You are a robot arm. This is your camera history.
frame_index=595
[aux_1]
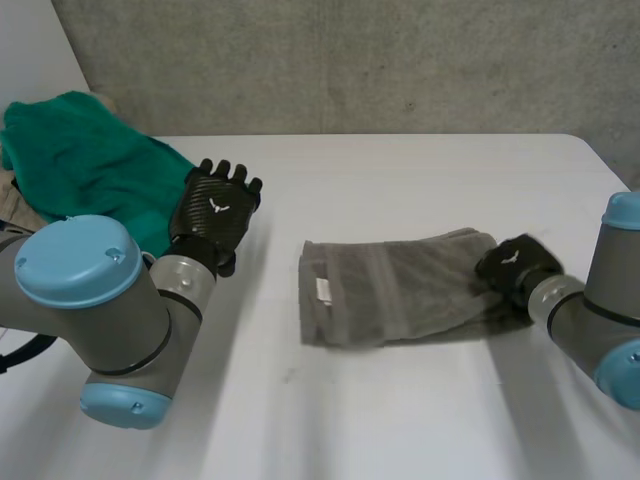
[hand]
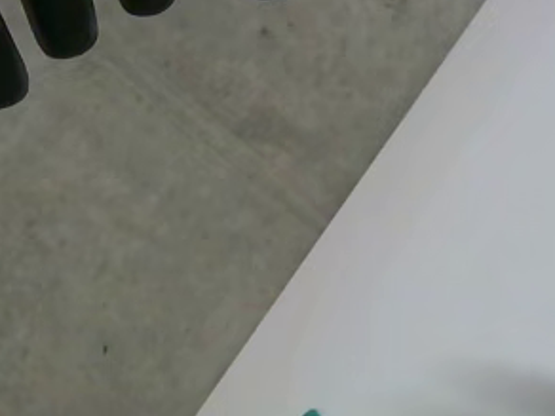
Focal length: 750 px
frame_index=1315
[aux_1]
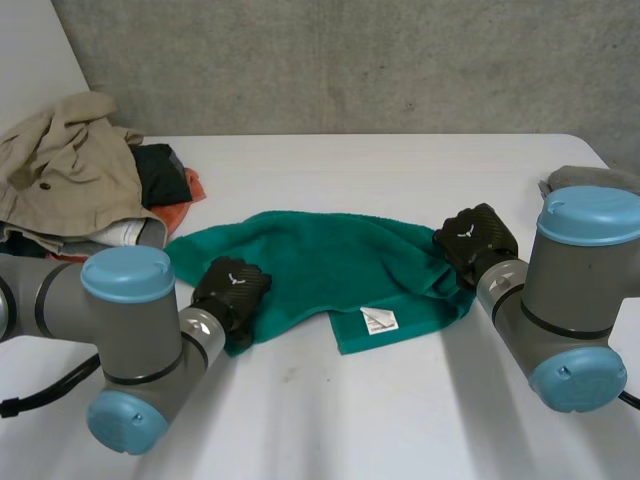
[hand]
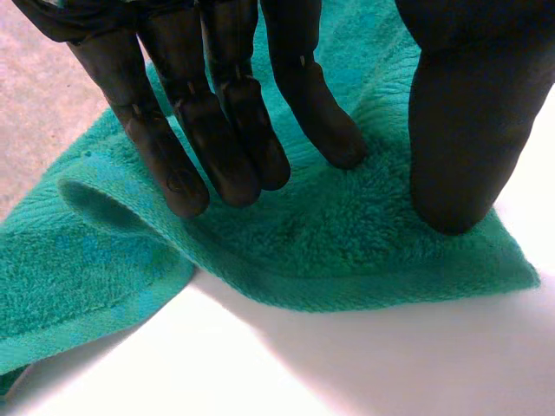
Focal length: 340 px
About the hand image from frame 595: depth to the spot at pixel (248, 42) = 26.9 in
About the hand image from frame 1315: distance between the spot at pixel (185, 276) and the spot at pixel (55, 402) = 3.3 in
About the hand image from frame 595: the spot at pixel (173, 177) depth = 25.9 in
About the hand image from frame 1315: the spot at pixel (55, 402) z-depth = 6.4 in
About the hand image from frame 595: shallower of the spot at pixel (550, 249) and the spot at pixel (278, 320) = the spot at pixel (550, 249)
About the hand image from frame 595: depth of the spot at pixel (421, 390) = 14.3 in
